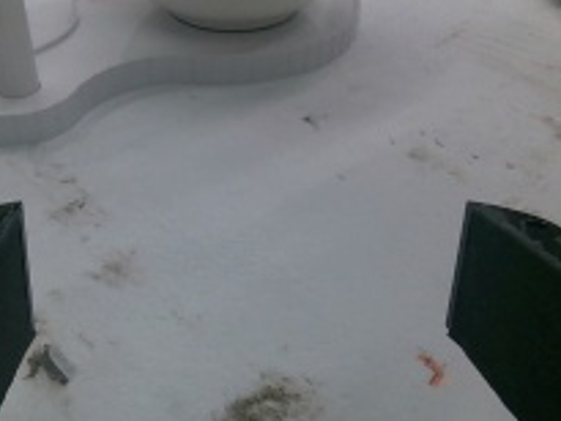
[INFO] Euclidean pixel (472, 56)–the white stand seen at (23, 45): 0.24 metres.
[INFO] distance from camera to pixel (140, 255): 0.21 metres.
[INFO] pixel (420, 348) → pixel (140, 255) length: 0.10 metres.
